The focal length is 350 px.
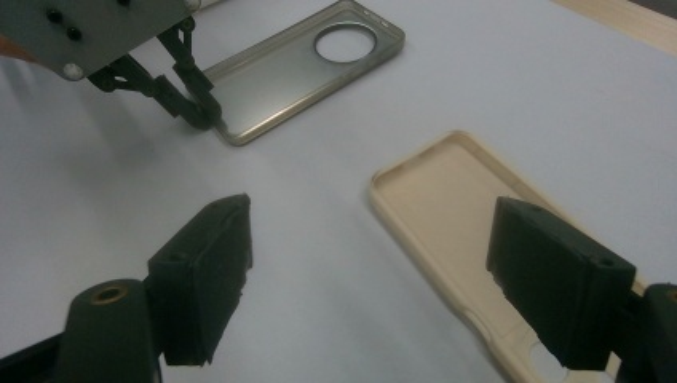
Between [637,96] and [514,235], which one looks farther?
[637,96]

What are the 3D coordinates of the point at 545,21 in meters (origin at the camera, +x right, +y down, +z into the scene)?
(0.181, -0.148, 0.300)

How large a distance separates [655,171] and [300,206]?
0.220 meters

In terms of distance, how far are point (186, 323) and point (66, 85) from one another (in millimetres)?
304

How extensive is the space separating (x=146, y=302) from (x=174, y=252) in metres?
0.010

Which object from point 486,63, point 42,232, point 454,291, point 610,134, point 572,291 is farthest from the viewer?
point 486,63

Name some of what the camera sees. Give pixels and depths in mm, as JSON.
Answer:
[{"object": "silver case", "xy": [304, 67], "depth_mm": 277}, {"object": "beige case", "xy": [447, 232], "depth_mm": 197}]

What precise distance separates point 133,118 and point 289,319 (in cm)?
19.1

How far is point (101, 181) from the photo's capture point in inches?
8.89

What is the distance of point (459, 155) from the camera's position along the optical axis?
0.225m

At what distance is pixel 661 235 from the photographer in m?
0.190

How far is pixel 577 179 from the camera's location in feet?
0.697

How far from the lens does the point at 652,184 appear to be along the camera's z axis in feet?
0.685

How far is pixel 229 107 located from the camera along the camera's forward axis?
256 millimetres

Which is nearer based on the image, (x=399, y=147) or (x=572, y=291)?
(x=572, y=291)

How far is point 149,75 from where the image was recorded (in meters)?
0.213

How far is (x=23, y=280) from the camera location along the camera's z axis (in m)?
0.192

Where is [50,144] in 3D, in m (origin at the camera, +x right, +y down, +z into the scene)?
(-0.204, -0.033, 0.244)
